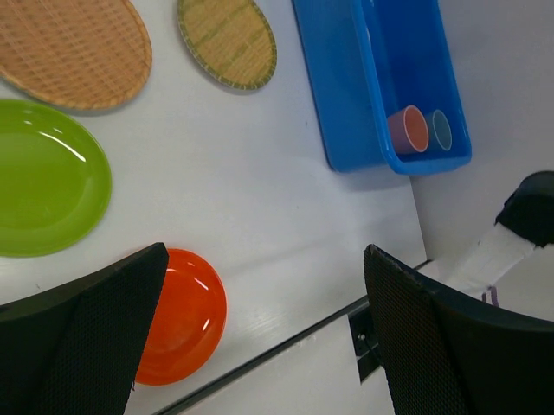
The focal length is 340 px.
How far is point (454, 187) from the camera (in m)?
0.803
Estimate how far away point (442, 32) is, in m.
0.753
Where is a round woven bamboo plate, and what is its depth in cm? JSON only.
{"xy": [228, 35], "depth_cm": 52.0}
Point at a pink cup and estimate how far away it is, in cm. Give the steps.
Location: (409, 129)
Edges: (402, 110), (415, 152)
Size in pixels = sqrt((415 - 402)**2 + (152 - 110)**2) = 44 px
Actual size ~ 7.8 cm
Distance = focal length * actual size / size in pixels = 340 * 7.8 / 44 = 60.3 cm
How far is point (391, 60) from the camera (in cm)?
83.2
